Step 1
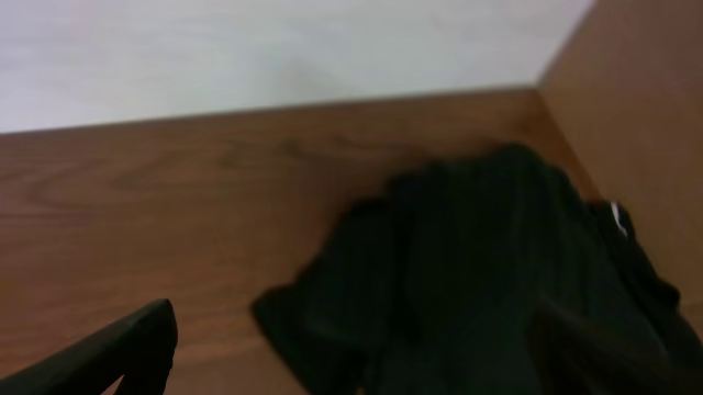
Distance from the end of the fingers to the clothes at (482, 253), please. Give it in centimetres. 34.8 cm.
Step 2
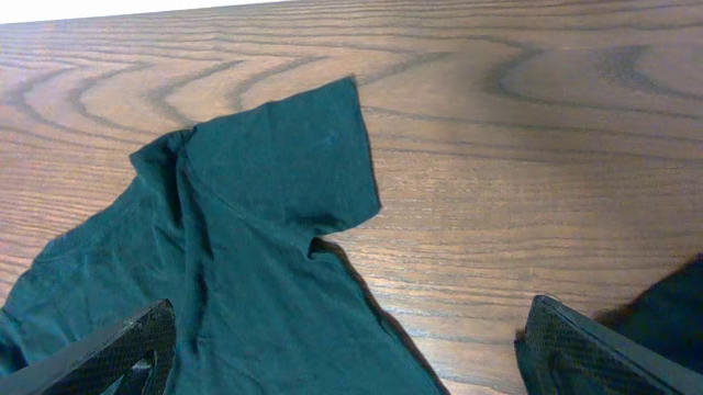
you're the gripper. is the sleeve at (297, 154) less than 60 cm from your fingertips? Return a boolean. True
